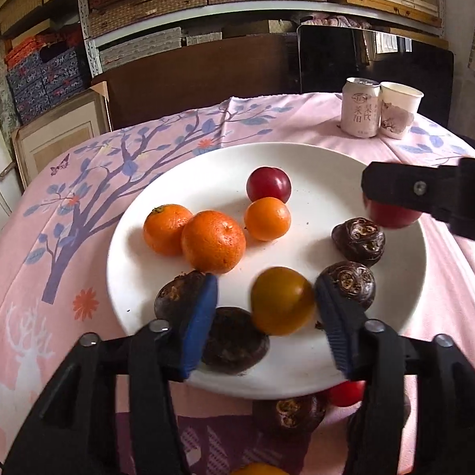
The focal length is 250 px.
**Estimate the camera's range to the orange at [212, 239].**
~159 mm

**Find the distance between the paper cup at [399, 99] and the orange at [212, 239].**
~339 mm

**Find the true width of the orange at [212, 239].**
~44 mm

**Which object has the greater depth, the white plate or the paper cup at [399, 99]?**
the paper cup

